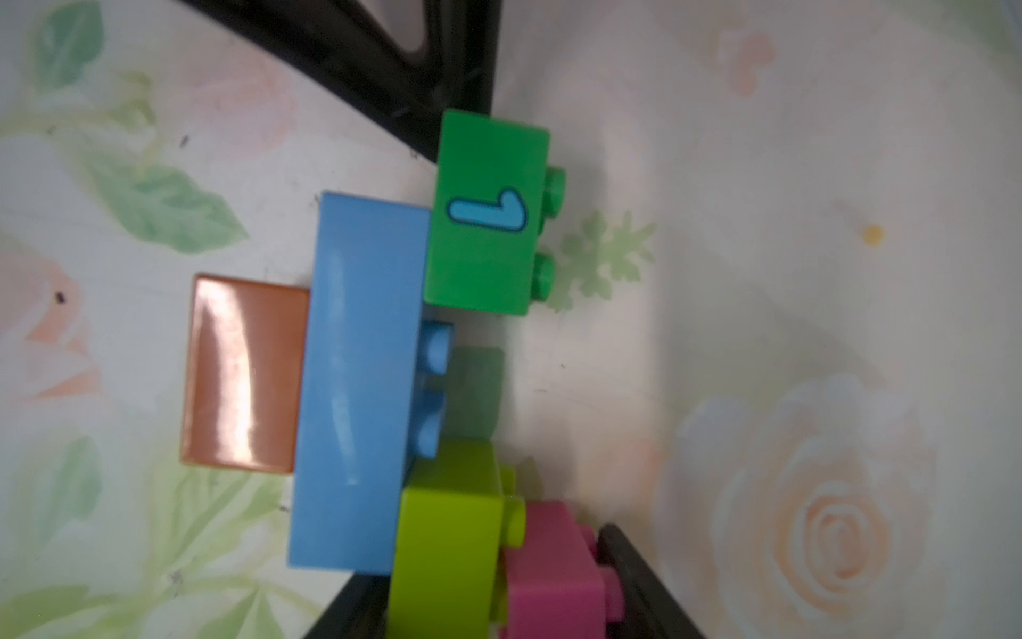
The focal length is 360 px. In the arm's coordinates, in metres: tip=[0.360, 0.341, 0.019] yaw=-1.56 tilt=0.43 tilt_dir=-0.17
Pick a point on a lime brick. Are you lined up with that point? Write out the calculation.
Lime brick: pixel (448, 542)
Going straight down, the gripper lands at: (504, 538)
Gap right in the image ≈ -0.014 m
Gap up in the image ≈ 0.013 m
Image right, in the arm's axes = (cos(yaw), sin(yaw)) = (cos(-1.56), sin(-1.56)) = (0.011, -1.000)
Image up, in the arm's axes = (-sin(yaw), cos(yaw)) = (1.000, 0.011)
Move = gap right × image right + gap up × image up = -0.014 × (0.011, -1.000) + 0.013 × (1.000, 0.011) = (0.013, 0.014) m
Target = tip + move = (0.360, 0.341) + (0.013, 0.014) = (0.373, 0.355) m
Distance to move = √(0.013² + 0.014²) = 0.019 m
Lined up (within 0.02 m)? 0.019 < 0.02, so yes
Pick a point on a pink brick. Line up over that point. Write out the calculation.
Pink brick: pixel (552, 574)
Going straight down, the gripper lands at: (504, 538)
Gap right in the image ≈ 0.008 m
Gap up in the image ≈ 0.005 m, ignoring height (the point only appears below the landing spot because of the viewpoint)
Image right, in the arm's axes = (cos(yaw), sin(yaw)) = (cos(-1.56), sin(-1.56)) = (0.011, -1.000)
Image up, in the arm's axes = (-sin(yaw), cos(yaw)) = (1.000, 0.011)
Move = gap right × image right + gap up × image up = 0.008 × (0.011, -1.000) + 0.005 × (1.000, 0.011) = (0.005, -0.008) m
Target = tip + move = (0.360, 0.341) + (0.005, -0.008) = (0.365, 0.333) m
Distance to move = √(0.005² + (-0.008)²) = 0.009 m
Lined up to begin with (within 0.02 m)? 0.009 < 0.02, so yes
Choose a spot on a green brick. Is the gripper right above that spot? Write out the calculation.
Green brick: pixel (486, 211)
Going straight down, the gripper lands at: (504, 538)
Gap right in the image ≈ -0.006 m
Gap up in the image ≈ 0.073 m
Image right, in the arm's axes = (cos(yaw), sin(yaw)) = (cos(-1.56), sin(-1.56)) = (0.011, -1.000)
Image up, in the arm's axes = (-sin(yaw), cos(yaw)) = (1.000, 0.011)
Move = gap right × image right + gap up × image up = -0.006 × (0.011, -1.000) + 0.073 × (1.000, 0.011) = (0.073, 0.007) m
Target = tip + move = (0.360, 0.341) + (0.073, 0.007) = (0.433, 0.348) m
Distance to move = √(0.073² + 0.007²) = 0.073 m
Lined up (within 0.02 m)? 0.073 ≥ 0.02, so no
